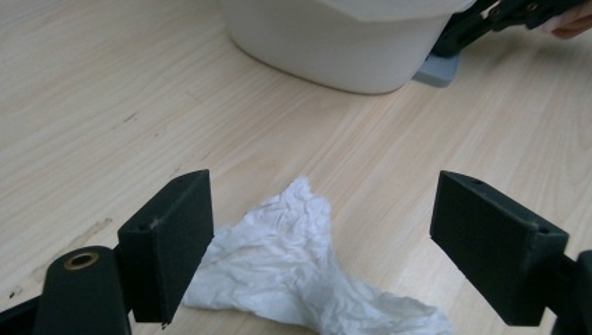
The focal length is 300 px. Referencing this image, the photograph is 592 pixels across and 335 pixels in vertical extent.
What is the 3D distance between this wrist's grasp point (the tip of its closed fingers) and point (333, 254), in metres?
0.07

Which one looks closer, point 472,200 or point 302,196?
point 472,200

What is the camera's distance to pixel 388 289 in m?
0.17

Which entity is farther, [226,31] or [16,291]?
[226,31]

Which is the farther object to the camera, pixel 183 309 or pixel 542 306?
pixel 183 309

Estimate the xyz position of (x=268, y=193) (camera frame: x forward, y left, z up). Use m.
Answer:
(0.197, 0.018, -0.017)

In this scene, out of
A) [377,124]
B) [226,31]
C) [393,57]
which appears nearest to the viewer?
[393,57]

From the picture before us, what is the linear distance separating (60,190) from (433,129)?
263 mm

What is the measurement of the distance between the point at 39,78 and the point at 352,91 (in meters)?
0.24

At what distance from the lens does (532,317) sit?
6.9cm

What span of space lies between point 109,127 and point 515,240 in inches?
9.28

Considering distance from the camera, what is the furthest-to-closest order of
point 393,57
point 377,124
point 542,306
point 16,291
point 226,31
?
point 226,31 → point 377,124 → point 393,57 → point 16,291 → point 542,306

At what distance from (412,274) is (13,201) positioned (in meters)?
0.24

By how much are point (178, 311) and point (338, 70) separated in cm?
19.1

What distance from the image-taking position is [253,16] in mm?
221

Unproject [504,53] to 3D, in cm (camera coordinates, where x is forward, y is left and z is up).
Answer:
(30.1, -20.9, 11.4)

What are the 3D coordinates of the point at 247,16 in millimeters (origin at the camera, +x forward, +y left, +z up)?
(224, 36, 113)

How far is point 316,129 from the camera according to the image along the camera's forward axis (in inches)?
9.00

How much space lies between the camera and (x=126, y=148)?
0.671 ft

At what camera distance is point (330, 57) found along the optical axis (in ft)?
0.73

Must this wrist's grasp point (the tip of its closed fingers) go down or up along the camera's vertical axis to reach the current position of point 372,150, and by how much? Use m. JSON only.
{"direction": "up", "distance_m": 0.020}

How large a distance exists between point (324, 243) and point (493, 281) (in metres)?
0.11

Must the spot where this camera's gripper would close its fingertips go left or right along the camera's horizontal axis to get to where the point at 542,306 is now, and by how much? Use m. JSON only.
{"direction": "right", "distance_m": 0.046}

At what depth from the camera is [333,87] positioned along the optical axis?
250mm

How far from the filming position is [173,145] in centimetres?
20.9

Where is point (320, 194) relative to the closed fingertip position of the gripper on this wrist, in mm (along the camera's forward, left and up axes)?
(85, -6, -10)

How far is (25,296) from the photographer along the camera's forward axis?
15.3 cm
